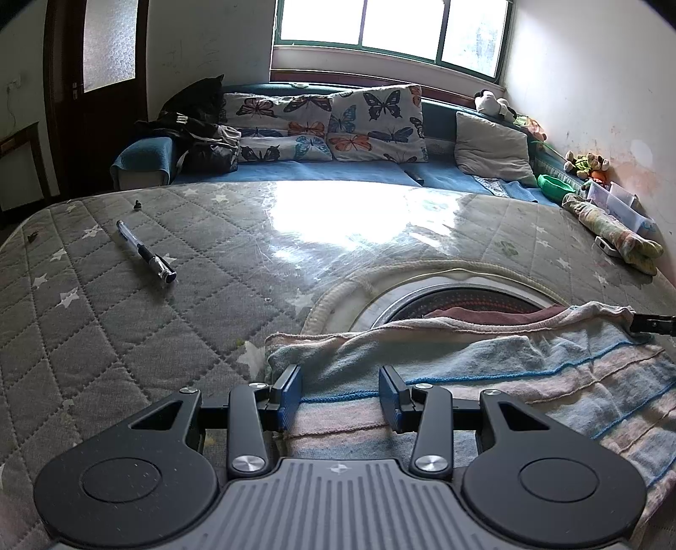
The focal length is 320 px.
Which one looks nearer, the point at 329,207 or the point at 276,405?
the point at 276,405

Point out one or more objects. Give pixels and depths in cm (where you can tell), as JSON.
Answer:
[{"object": "rolled cloth", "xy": [613, 231]}, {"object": "pastel striped towel", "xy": [486, 364], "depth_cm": 19.3}, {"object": "pen", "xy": [146, 252], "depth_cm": 23.9}, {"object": "grey quilted mattress", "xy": [169, 330], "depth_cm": 19.4}]

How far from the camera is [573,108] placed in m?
1.50

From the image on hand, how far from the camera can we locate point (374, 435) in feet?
0.47

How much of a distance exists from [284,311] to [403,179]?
135.1 cm

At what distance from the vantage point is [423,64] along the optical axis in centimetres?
200.5

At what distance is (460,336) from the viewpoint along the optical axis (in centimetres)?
20.8

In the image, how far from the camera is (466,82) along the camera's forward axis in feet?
6.96

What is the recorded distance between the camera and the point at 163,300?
21.4 cm

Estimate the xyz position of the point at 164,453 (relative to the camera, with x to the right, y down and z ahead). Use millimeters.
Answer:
(-41, 37, 58)

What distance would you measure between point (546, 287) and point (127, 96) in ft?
7.69

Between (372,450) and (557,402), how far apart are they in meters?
0.14

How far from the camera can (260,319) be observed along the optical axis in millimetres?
214

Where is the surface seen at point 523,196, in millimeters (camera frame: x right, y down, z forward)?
(1020, -559, 1473)

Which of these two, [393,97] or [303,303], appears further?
[393,97]

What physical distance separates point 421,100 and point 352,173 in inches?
30.09

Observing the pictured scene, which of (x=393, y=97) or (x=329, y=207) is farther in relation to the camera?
(x=393, y=97)

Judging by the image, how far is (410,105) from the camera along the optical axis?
1.54m
